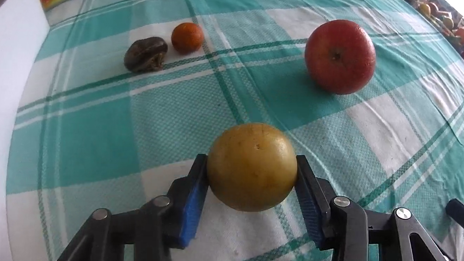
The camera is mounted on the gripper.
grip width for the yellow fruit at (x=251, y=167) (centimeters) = 4.2
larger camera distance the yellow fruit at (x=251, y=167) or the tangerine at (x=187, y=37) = tangerine
